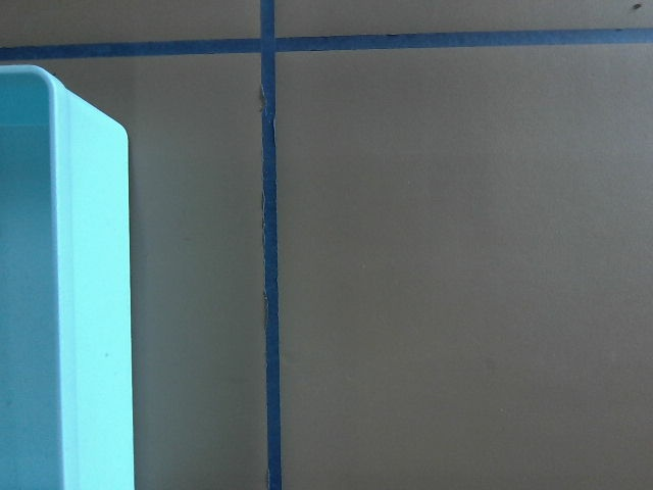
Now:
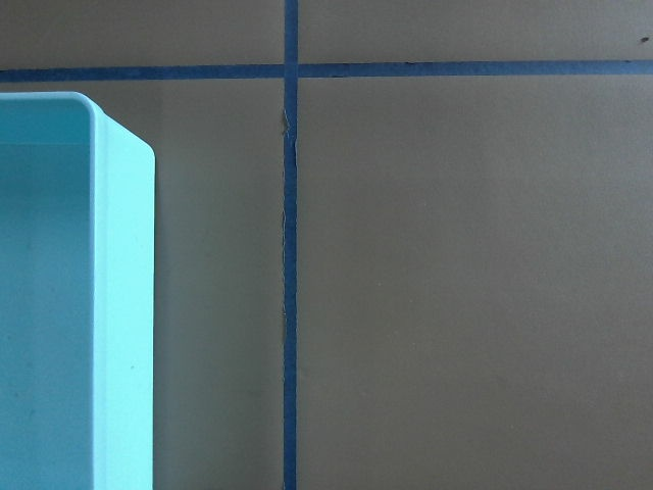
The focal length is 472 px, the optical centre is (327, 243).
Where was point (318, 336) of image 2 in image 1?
[301, 320]
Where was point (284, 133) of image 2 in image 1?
[262, 110]
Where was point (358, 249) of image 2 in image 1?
[341, 230]
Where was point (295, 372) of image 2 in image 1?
[278, 358]
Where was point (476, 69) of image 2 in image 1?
[461, 40]
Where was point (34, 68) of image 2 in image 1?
[0, 47]
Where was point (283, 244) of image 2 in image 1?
[263, 226]
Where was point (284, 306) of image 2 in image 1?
[265, 291]
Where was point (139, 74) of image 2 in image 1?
[109, 50]
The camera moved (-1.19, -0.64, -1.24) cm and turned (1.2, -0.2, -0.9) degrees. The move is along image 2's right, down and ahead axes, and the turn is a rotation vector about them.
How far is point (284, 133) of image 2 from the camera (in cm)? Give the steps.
Match in image 1: (262, 110)
Lens distortion: small
With the camera's turn undone = (262, 110) rotated by (-1.2, 0.2, 0.9) degrees = (266, 120)
Disparity in x = 266 − 284 = -18 px
Pixels from centre = 266 − 327 = -61 px
Depth = (focal length × move right − pixels from centre × move ahead) ÷ disparity = (472 × (-1.19) − (-61) × (-1.24)) ÷ (-18) = (-561.68 − 75.64) ÷ (-18) = -637.32 ÷ (-18) = 35.4 cm
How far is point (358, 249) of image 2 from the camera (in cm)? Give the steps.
Match in image 1: (341, 230)
Lens distortion: small
With the camera's turn undone = (341, 230) rotated by (-1.2, 0.2, 0.9) degrees = (343, 240)
Disparity in x = 343 − 358 = -15 px
Pixels from centre = 343 − 327 = 16 px
Depth = (focal length × move right − pixels from centre × move ahead) ÷ disparity = (472 × (-1.19) − 16 × (-1.24)) ÷ (-15) = (-561.68 − (-19.84)) ÷ (-15) = -541.84 ÷ (-15) = 36.1 cm
